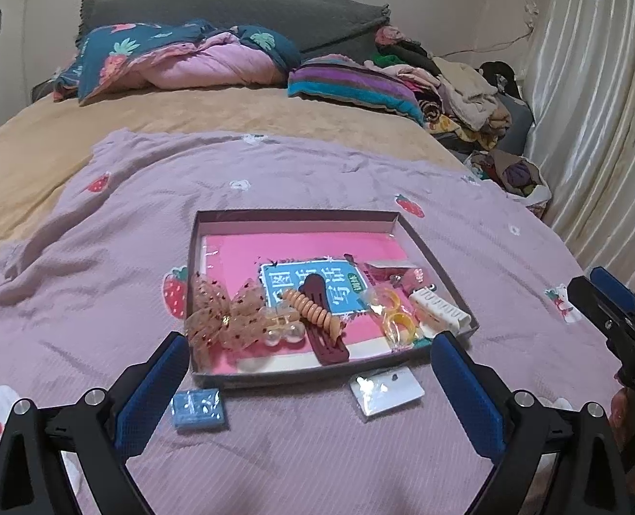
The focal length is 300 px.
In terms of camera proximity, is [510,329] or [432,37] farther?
[432,37]

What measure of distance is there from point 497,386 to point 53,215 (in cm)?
48.3

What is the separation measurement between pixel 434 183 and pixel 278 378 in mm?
601

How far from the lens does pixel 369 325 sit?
1.059 ft

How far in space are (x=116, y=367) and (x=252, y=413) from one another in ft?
0.443

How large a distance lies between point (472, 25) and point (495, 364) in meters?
2.603

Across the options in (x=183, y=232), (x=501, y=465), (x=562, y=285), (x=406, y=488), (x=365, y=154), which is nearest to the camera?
(x=501, y=465)

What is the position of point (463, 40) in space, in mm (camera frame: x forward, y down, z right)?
(1694, -1717, 1179)

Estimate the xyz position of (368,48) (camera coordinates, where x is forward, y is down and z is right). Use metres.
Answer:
(1.674, -1.448, 0.364)

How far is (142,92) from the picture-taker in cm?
92.7

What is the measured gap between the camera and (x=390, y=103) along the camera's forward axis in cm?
113.0

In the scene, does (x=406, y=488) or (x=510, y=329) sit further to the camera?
(x=510, y=329)

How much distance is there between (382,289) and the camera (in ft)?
1.139

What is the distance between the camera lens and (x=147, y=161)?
46.9cm

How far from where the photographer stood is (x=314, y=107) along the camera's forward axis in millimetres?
996

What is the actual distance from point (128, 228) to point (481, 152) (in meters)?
1.893

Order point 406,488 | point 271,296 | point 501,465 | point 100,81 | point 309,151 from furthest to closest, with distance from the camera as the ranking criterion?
point 100,81
point 309,151
point 271,296
point 406,488
point 501,465

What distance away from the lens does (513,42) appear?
136.9 centimetres

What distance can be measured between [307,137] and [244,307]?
1.927ft

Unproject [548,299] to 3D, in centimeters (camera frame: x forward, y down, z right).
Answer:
(41.6, 7.6, 41.7)

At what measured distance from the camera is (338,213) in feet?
1.402

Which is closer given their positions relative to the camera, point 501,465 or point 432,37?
point 501,465

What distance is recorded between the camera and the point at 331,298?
0.342 meters
